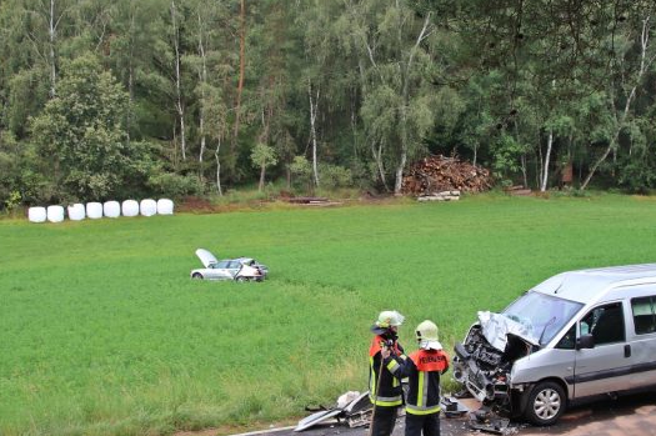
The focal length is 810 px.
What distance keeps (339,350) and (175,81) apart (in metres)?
46.5

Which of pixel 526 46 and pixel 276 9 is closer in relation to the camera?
pixel 526 46

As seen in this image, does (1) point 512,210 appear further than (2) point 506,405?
Yes

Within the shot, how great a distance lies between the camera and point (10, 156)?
54.6m

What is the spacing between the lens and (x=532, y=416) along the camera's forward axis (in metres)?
11.3

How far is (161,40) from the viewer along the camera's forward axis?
59628mm

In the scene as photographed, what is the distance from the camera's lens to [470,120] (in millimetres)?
62541

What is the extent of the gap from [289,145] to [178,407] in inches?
2030

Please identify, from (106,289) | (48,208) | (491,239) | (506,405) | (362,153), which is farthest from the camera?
(362,153)

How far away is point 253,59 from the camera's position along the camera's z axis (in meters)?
62.1

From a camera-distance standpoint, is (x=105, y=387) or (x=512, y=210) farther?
(x=512, y=210)

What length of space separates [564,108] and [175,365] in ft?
35.6

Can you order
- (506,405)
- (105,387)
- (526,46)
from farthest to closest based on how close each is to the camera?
1. (105,387)
2. (506,405)
3. (526,46)

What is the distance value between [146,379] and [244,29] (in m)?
49.7

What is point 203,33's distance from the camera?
195ft

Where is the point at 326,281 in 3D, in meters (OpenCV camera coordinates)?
(-0.04, 2.24, 28.43)

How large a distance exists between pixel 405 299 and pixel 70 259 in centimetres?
1888

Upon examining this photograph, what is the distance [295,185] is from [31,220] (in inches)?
770

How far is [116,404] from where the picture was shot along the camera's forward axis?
41.1 ft

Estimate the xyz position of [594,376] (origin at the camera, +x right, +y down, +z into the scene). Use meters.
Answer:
(3.88, 2.31, 11.66)

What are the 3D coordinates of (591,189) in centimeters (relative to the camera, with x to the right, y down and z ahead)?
(2169, -234, 6667)

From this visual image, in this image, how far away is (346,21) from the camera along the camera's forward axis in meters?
56.5

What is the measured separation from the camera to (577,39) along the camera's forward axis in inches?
312
